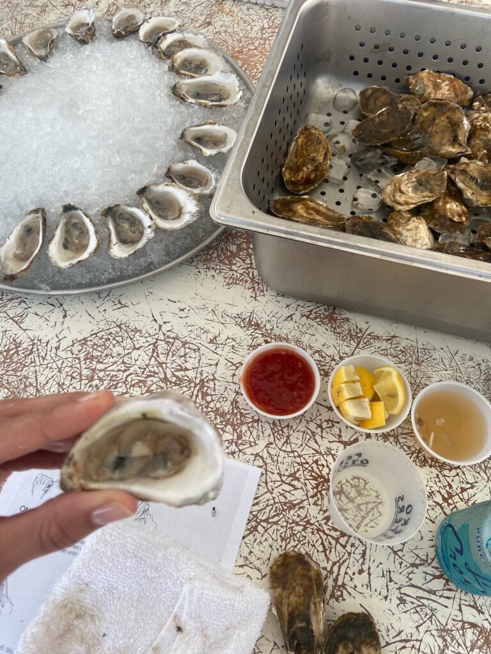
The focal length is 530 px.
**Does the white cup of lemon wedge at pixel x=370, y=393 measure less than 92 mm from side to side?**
yes

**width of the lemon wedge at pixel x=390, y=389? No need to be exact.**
23 mm

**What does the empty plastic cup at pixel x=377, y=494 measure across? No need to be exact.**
Around 77 mm across.

